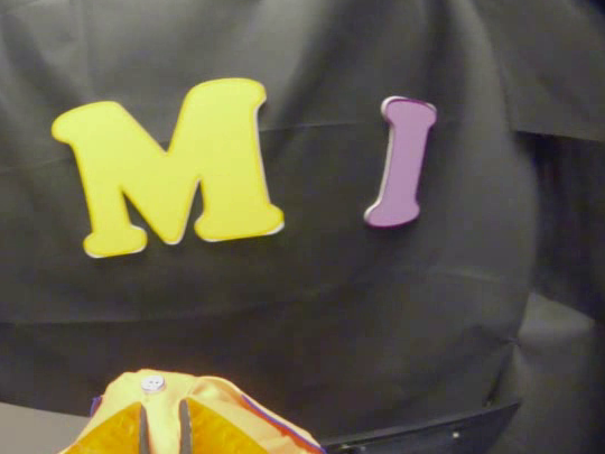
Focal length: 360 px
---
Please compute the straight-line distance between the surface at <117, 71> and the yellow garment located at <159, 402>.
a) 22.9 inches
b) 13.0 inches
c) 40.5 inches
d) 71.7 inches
a
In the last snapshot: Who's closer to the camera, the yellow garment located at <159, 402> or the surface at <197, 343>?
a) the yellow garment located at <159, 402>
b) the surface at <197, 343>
a
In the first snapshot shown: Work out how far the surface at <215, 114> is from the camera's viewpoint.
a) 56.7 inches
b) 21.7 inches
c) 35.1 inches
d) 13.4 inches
b
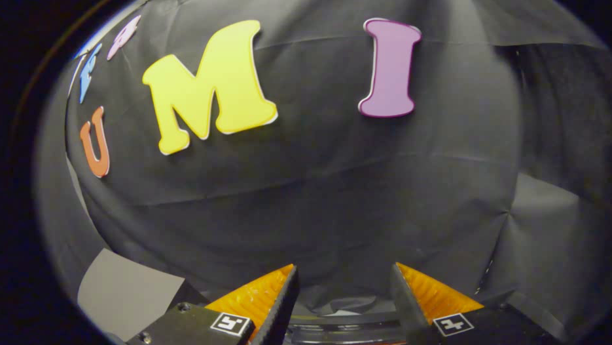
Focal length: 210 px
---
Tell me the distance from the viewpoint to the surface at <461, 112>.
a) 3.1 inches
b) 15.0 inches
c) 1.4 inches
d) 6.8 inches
b
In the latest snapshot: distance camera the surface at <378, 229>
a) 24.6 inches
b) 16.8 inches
a
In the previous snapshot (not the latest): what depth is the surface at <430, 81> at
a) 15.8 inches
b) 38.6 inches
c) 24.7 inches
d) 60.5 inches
c
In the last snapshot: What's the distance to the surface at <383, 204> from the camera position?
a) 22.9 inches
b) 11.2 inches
a
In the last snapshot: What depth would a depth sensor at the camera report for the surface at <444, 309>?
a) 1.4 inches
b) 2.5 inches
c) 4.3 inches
b
